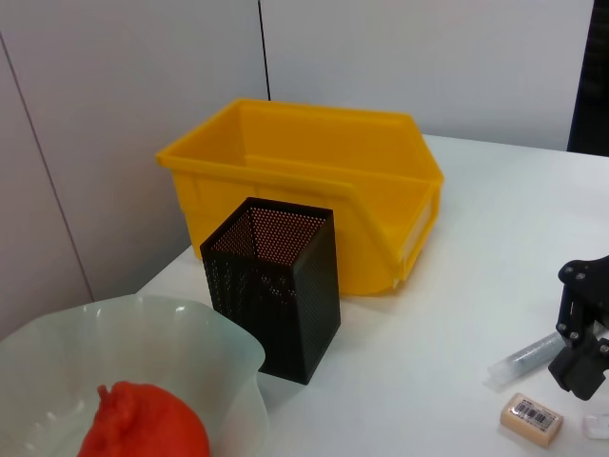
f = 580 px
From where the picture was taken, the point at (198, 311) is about 42 cm away.
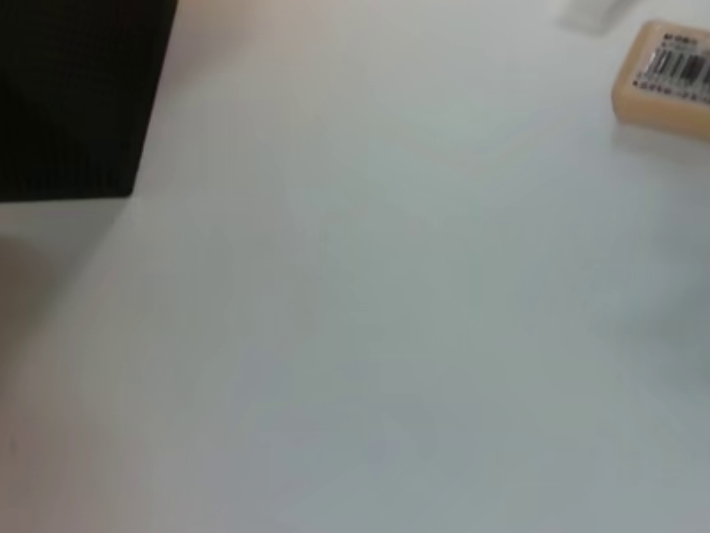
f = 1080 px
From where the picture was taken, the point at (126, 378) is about 28 cm away.
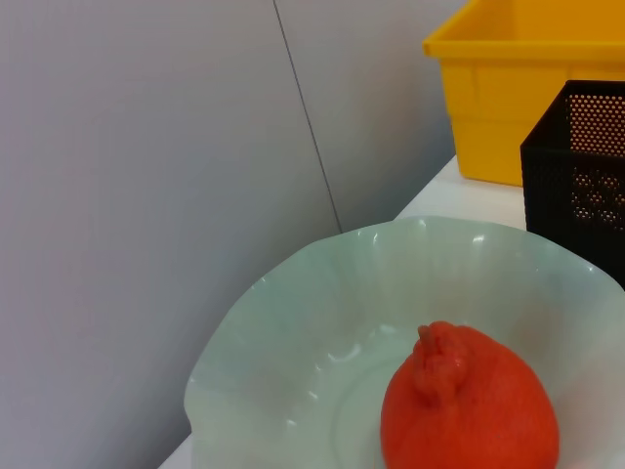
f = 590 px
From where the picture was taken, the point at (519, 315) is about 32 cm away.
